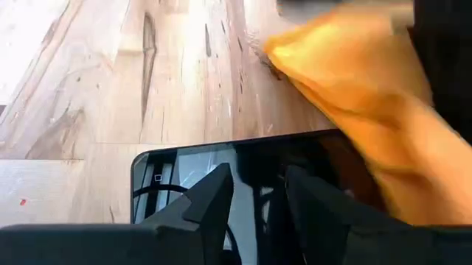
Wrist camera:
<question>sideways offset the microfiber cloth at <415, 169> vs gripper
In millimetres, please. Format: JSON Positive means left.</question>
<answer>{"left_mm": -66}</answer>
